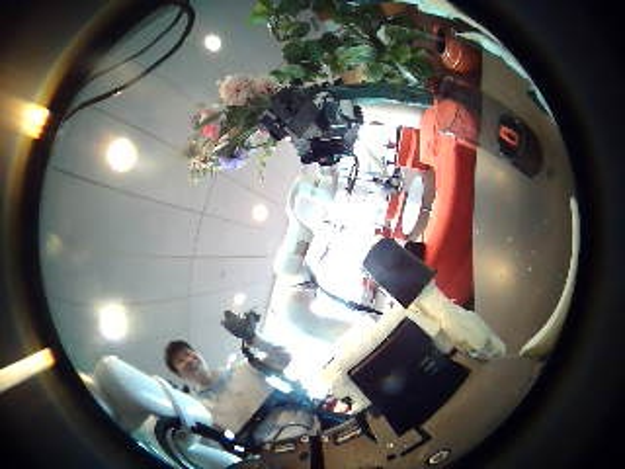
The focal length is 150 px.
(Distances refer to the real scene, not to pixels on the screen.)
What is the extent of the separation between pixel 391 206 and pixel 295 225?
3.57 m

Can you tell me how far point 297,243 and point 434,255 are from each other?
0.90m

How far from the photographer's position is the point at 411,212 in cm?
193.2

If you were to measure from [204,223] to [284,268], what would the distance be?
72.61 inches

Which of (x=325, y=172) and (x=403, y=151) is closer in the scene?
(x=325, y=172)

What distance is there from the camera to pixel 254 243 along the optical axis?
9.102ft

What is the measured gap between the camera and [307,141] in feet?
1.04

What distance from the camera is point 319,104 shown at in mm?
210

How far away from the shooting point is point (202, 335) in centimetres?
172.8

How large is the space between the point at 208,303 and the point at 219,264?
665 mm

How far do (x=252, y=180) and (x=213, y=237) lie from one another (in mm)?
1162

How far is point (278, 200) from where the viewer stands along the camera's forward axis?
325.0 cm

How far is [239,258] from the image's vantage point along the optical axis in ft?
7.98

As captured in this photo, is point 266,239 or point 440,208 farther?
point 266,239

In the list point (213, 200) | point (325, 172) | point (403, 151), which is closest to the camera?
point (325, 172)

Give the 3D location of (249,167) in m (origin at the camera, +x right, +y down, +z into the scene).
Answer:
(-0.992, -1.071, 2.255)

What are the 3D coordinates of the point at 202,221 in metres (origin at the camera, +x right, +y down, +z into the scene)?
(-1.398, -0.123, 1.687)

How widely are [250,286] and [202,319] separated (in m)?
1.18

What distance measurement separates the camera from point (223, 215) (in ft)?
6.55

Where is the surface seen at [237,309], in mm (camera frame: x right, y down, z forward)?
(-1380, 1529, 2493)

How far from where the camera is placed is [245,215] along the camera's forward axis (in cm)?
241.1

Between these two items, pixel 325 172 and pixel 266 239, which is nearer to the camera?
pixel 325 172

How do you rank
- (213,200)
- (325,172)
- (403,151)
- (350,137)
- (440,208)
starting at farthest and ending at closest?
(403,151)
(213,200)
(440,208)
(325,172)
(350,137)
